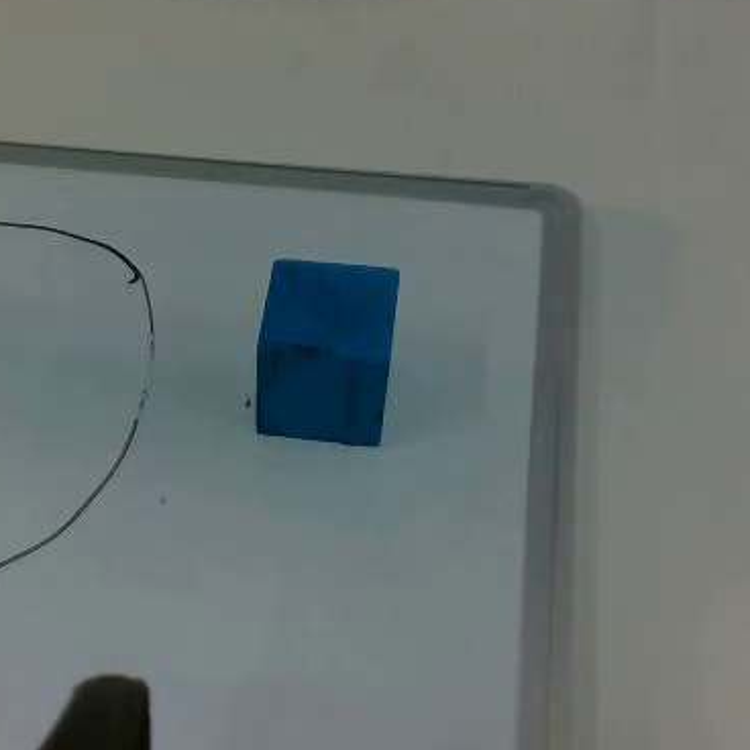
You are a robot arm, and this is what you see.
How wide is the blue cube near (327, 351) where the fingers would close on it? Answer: 4.8 centimetres.
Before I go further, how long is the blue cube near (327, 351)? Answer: 6.8 centimetres.
